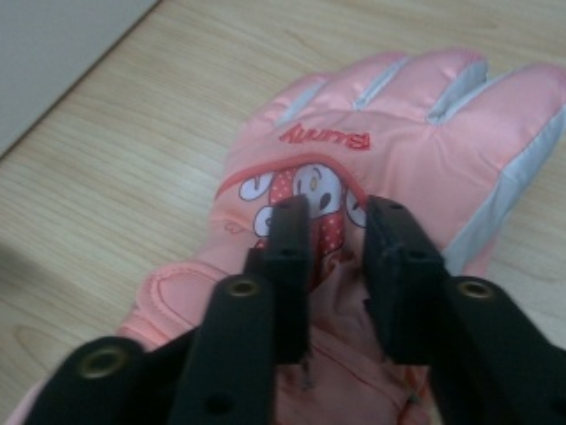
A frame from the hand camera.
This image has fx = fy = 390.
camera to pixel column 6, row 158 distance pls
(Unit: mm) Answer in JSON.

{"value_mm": 224}

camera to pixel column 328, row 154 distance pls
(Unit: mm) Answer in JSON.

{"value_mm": 112}

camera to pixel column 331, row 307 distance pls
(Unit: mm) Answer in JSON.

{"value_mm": 97}

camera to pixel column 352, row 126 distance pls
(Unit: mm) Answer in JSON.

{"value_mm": 118}

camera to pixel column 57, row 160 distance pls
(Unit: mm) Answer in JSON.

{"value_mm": 221}

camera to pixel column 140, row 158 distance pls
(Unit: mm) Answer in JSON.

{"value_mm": 217}

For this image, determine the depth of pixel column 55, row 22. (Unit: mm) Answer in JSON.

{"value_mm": 218}

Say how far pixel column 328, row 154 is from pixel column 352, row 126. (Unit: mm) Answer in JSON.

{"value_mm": 14}

